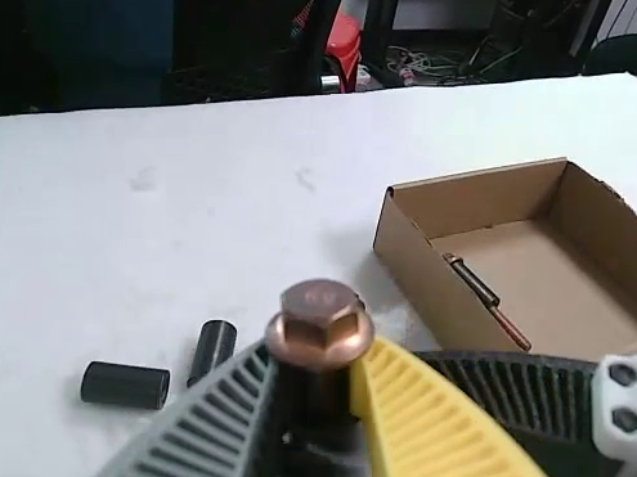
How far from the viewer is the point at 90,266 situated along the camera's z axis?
338mm

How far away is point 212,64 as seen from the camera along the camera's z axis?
27.72 inches

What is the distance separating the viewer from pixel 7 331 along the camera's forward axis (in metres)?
0.299

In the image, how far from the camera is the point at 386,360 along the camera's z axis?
0.105 meters

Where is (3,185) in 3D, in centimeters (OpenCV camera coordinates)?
(-20.1, -3.4, 38.4)

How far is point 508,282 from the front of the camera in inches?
14.36

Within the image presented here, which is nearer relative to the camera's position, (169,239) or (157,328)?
(157,328)

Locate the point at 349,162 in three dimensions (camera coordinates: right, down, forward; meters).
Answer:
(0.024, -0.059, 0.449)

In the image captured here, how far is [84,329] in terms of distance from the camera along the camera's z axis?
304 millimetres

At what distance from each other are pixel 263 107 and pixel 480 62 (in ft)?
8.143

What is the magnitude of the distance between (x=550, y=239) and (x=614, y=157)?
0.559ft

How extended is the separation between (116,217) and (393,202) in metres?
0.174

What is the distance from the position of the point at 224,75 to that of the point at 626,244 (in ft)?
1.727

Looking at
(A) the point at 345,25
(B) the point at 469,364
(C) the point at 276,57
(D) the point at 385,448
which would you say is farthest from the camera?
(A) the point at 345,25

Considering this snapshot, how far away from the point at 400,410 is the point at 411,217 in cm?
27.7

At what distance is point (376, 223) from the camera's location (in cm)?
39.6

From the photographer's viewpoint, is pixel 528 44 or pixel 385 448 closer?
pixel 385 448

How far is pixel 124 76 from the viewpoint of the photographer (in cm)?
49.7

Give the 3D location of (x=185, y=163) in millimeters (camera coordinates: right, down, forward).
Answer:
(-95, -54, 424)

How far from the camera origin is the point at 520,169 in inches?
15.01

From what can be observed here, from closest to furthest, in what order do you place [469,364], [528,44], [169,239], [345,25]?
[469,364] < [169,239] < [345,25] < [528,44]

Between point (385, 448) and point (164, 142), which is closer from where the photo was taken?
point (385, 448)
